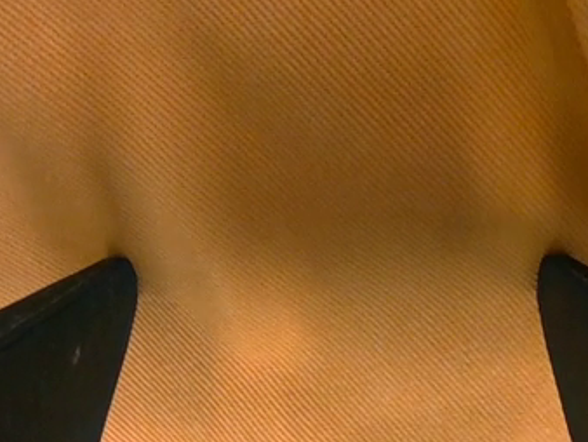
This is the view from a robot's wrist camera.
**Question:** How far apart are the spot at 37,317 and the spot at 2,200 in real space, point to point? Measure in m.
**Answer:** 0.046 metres.

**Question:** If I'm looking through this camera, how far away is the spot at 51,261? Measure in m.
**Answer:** 0.155 metres.

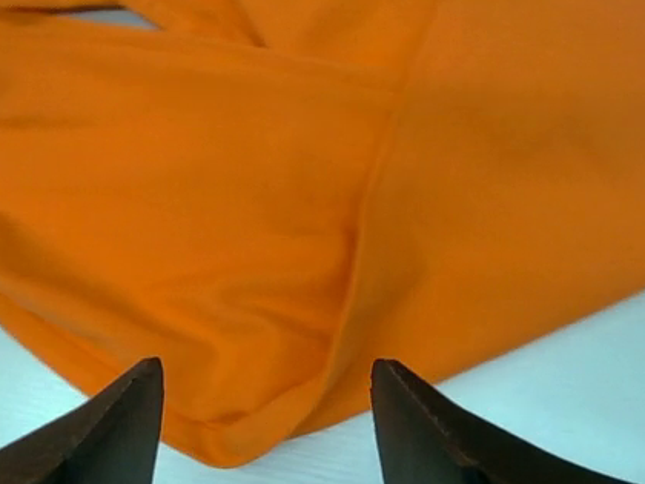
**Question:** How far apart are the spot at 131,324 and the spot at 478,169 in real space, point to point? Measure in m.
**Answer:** 0.206 metres.

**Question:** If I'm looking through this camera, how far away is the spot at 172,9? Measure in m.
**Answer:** 0.354 metres.

